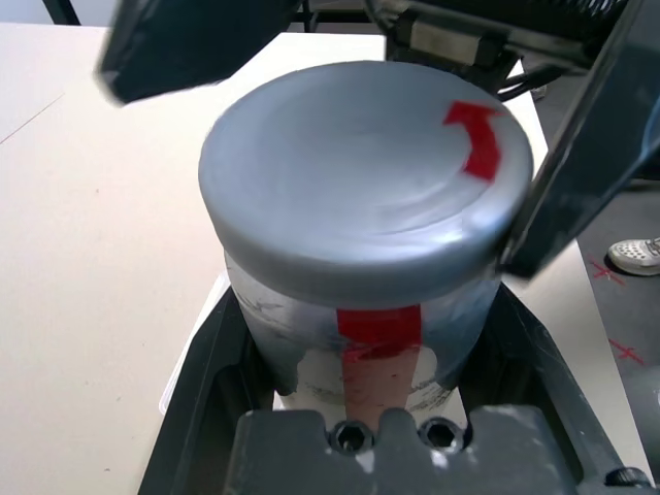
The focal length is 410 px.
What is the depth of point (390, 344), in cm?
7.5
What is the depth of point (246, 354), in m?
0.092
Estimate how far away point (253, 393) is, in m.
0.094
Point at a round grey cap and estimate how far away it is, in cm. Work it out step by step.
Position in the image: (365, 185)
Opposite edges: (200, 184), (528, 184)
Span in pixels = 528 - 200 = 328 px
Physical span: about 5.6 cm
Distance from the camera = focal length * physical span / span in pixels = 410 * 5.6 / 328 = 7.0 cm
